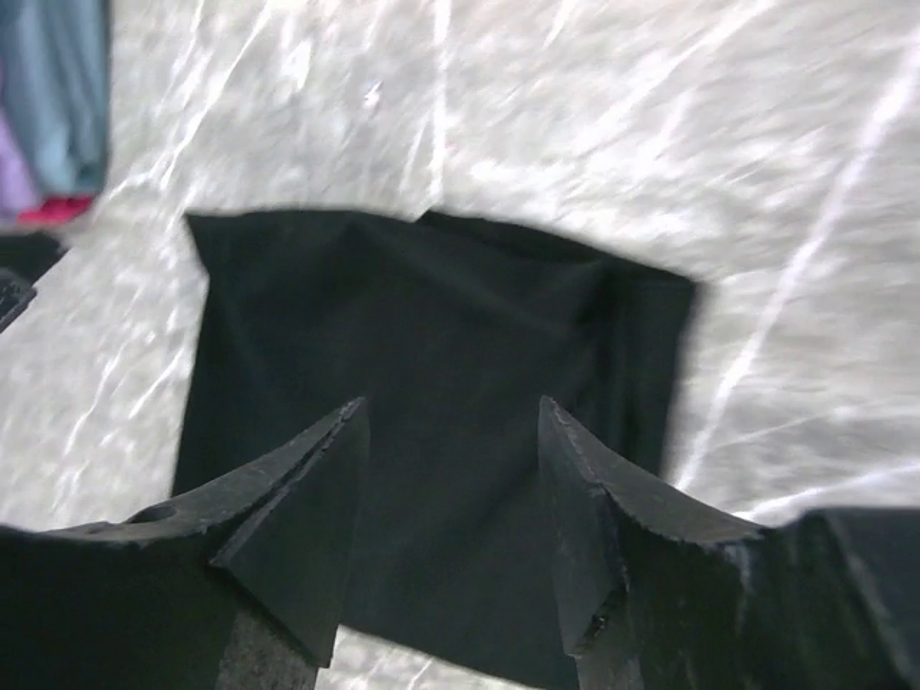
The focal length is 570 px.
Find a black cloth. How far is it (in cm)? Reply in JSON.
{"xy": [442, 316], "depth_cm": 30.0}
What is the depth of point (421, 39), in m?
0.31
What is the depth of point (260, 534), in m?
0.07
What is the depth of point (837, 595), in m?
0.03
